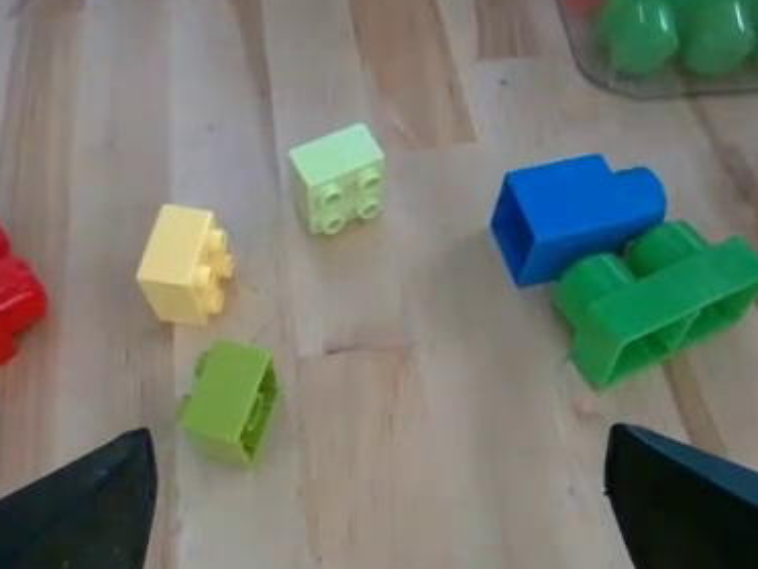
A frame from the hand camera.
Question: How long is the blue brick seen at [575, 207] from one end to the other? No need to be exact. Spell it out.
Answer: six centimetres

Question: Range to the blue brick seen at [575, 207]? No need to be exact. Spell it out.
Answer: twenty-four centimetres

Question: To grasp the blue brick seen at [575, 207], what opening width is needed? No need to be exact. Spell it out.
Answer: four centimetres

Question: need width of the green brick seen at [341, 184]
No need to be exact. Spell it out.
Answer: four centimetres

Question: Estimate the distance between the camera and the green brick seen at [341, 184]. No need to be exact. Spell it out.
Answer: twenty-five centimetres

